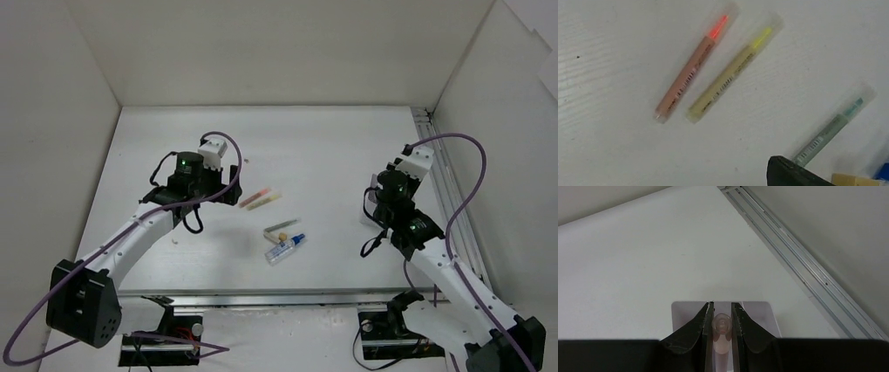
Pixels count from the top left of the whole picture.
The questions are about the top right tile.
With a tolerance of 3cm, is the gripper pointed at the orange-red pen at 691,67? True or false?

false

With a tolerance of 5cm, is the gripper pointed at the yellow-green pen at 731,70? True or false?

false

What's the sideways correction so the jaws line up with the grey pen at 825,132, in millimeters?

Estimate: 139mm right.

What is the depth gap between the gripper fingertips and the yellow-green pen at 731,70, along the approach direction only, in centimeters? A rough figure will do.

Around 14cm forward.

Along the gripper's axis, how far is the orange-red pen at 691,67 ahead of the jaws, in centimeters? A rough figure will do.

Looks like 14cm.

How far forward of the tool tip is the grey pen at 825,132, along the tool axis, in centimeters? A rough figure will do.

The grey pen at 825,132: 10cm.

